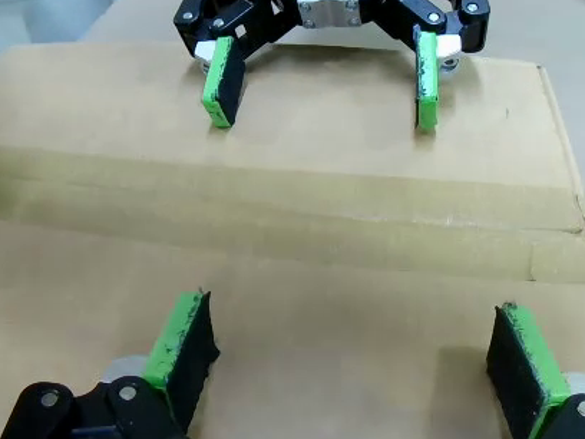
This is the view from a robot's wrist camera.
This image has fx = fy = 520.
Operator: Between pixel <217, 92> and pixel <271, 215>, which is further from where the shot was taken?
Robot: pixel <217, 92>
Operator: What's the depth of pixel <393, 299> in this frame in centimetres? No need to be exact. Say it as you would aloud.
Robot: fifteen centimetres
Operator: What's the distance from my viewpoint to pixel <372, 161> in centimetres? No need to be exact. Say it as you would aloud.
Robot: twenty-one centimetres
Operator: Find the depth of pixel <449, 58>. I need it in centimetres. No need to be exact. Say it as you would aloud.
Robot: twenty-one centimetres
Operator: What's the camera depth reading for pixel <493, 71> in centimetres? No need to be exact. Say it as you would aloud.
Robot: twenty-five centimetres
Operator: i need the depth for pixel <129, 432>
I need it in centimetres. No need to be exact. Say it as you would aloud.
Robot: nine centimetres
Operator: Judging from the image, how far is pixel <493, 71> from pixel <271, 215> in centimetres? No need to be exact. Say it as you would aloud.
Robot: fifteen centimetres
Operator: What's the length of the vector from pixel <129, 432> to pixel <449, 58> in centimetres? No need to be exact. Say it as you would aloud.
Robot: nineteen centimetres
